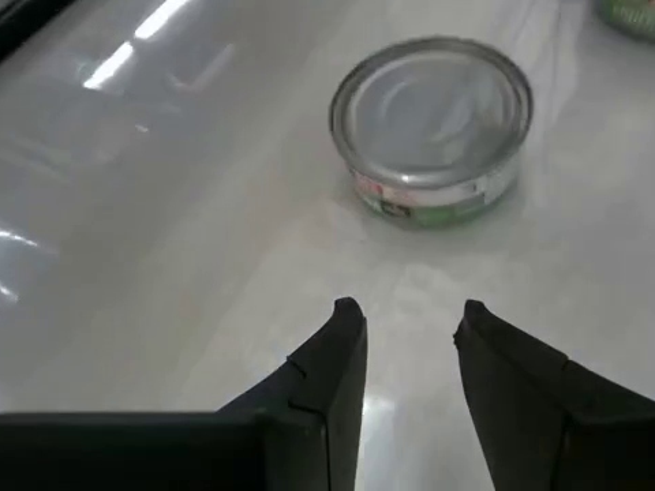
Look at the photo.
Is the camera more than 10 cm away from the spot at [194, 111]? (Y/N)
Y
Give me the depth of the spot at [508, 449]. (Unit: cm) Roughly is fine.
7
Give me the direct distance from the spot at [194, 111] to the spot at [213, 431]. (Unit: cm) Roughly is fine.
26
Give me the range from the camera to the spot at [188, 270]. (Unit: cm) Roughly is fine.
21
